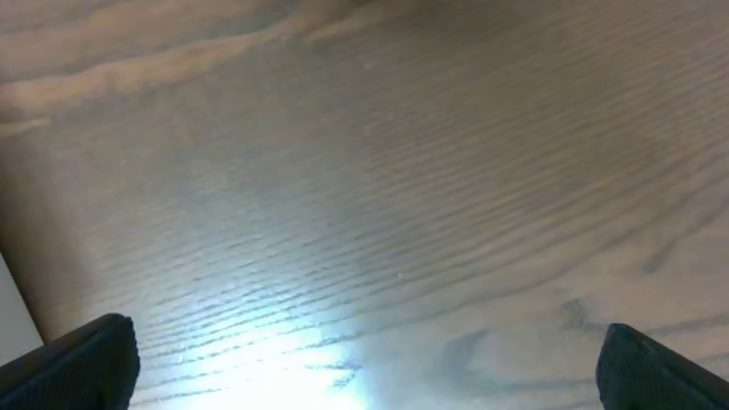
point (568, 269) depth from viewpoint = 28.2 cm
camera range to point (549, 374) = 29.0 cm
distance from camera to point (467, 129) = 26.7 cm
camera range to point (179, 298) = 27.0 cm
